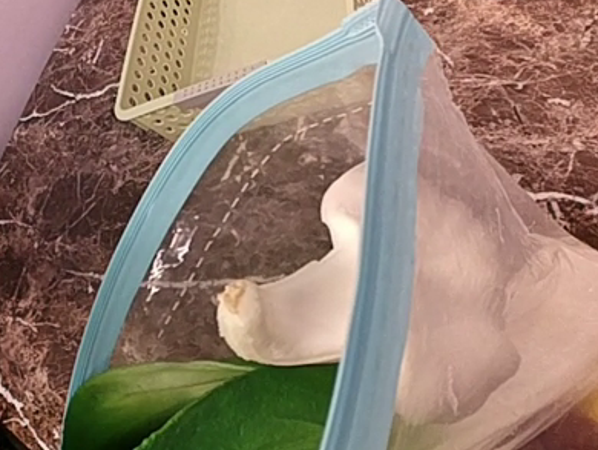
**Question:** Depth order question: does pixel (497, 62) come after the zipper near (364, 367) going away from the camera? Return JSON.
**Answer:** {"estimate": true}

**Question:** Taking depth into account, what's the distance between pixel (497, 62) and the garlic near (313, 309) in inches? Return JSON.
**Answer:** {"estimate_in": 12.3}

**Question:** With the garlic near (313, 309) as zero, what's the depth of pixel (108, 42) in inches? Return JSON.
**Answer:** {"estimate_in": 19.5}

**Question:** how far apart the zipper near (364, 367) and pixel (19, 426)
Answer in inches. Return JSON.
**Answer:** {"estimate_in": 20.0}

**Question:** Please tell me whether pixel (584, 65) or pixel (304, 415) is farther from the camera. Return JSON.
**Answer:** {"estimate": "pixel (584, 65)"}

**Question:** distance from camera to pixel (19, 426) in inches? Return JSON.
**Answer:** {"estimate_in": 17.6}

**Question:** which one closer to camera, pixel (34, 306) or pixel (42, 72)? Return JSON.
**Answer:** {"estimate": "pixel (34, 306)"}

